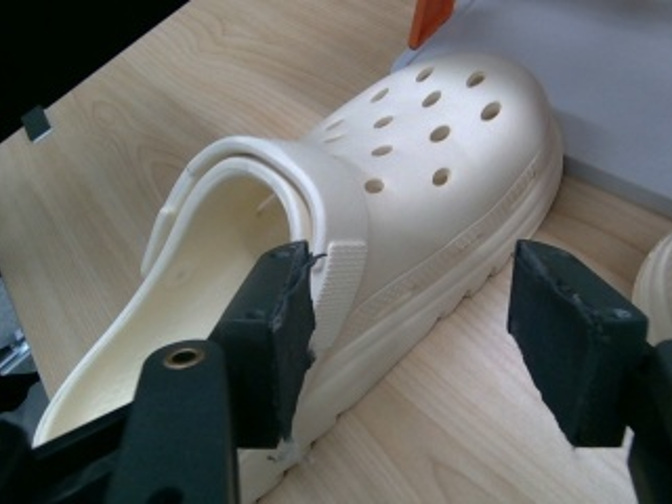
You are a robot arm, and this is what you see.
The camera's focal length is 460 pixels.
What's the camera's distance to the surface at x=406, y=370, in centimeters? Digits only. 19.8
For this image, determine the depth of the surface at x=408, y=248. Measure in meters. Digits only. 0.160
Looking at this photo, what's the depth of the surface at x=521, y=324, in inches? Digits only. 3.6
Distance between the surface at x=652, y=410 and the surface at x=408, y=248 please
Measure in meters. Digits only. 0.103
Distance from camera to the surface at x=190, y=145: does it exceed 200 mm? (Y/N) Y
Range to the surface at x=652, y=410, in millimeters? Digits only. 63
